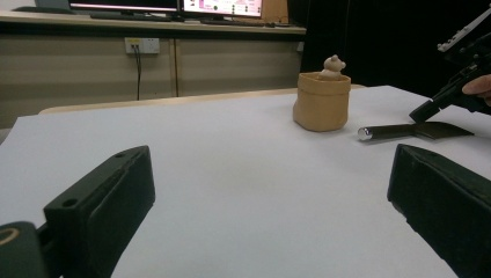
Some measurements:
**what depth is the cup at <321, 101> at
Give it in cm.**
approximately 35.6 centimetres

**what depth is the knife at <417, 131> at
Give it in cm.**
approximately 38.7 centimetres

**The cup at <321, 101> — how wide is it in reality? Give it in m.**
approximately 0.077 metres

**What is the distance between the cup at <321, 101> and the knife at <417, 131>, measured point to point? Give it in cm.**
approximately 16.7 centimetres

